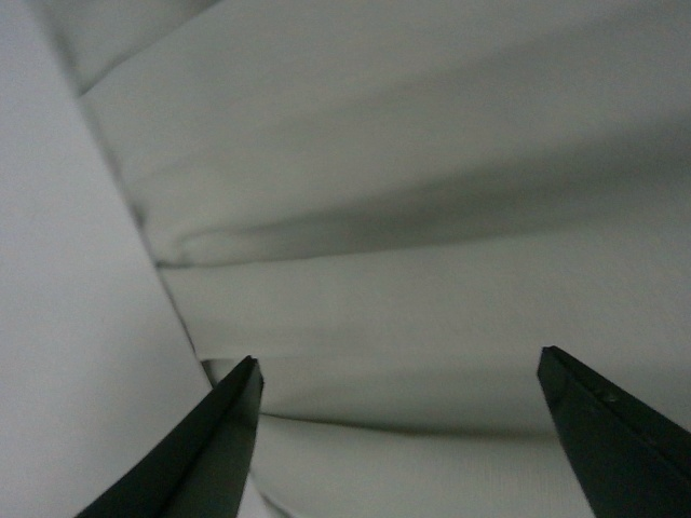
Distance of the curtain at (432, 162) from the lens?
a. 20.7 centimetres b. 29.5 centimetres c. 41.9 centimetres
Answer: a.
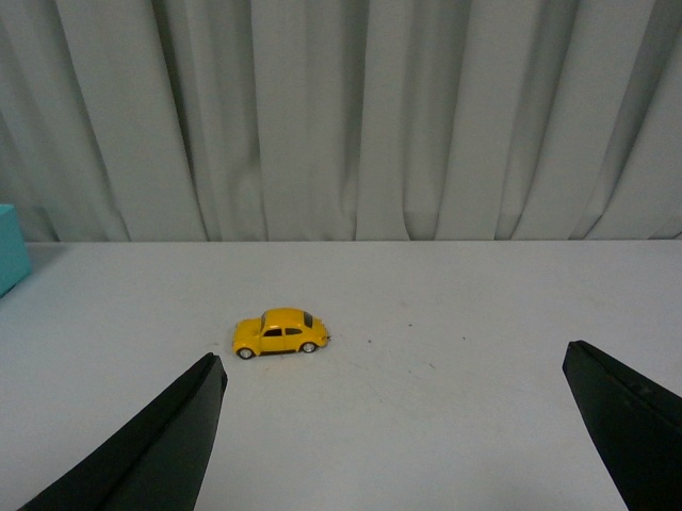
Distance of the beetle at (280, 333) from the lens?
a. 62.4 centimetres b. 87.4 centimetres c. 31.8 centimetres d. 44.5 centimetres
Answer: d.
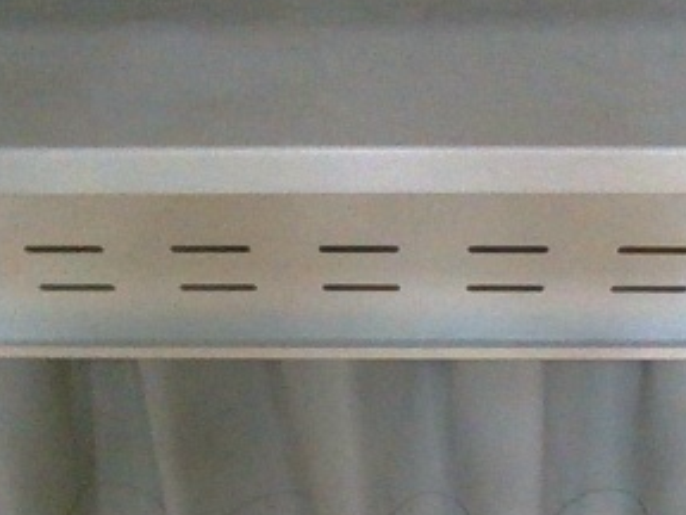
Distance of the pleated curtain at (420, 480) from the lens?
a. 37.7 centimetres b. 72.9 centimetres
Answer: b.
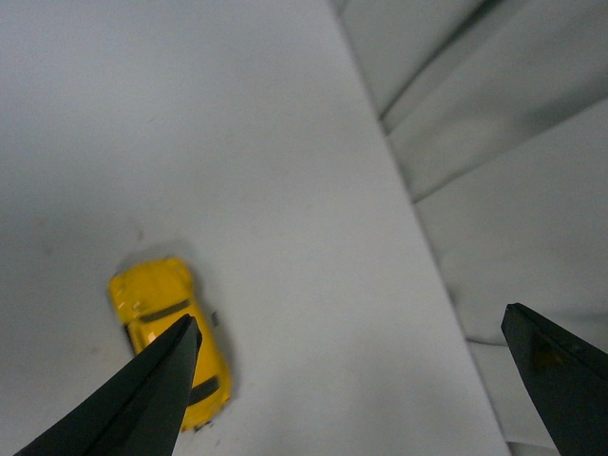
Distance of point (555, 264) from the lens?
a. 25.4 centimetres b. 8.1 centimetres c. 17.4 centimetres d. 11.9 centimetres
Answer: a.
